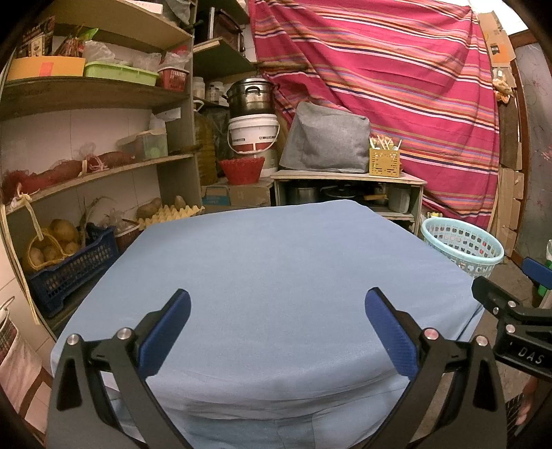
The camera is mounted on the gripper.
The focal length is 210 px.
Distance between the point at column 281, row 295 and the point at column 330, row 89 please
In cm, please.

Around 130.8 cm

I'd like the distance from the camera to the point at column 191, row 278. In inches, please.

Around 13.7 in

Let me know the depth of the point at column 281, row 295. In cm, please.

Around 29.7 cm

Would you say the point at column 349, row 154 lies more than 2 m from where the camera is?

No

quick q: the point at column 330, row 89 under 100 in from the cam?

Yes

